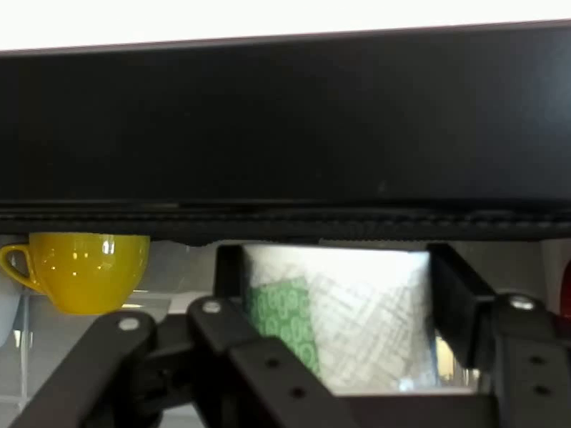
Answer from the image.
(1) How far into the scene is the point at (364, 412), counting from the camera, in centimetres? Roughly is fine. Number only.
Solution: 9
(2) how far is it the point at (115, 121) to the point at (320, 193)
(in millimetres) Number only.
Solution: 64
